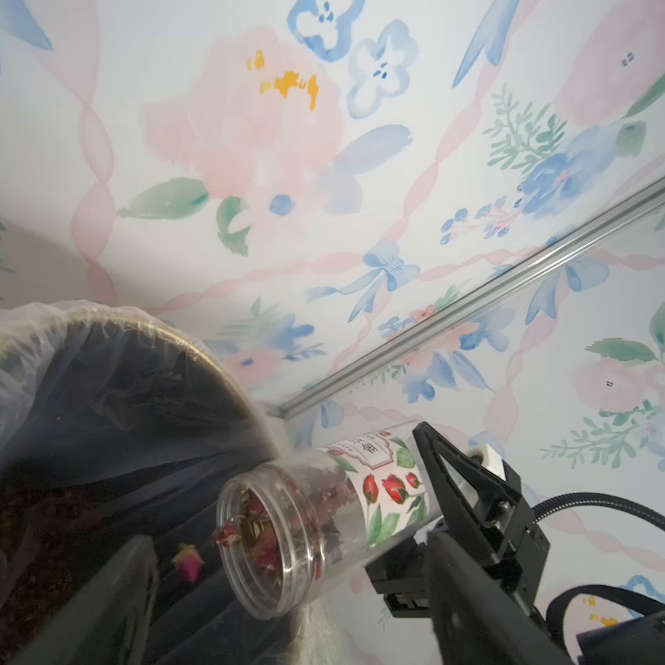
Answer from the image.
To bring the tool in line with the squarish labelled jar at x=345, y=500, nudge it right.
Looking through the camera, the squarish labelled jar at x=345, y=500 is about 19.2 cm away.
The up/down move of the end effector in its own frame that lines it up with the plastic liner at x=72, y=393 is 5.9 cm down.
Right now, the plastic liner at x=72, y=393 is 22.1 cm from the gripper tips.
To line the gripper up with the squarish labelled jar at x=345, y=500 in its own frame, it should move 2.8 cm right and 6.8 cm down.
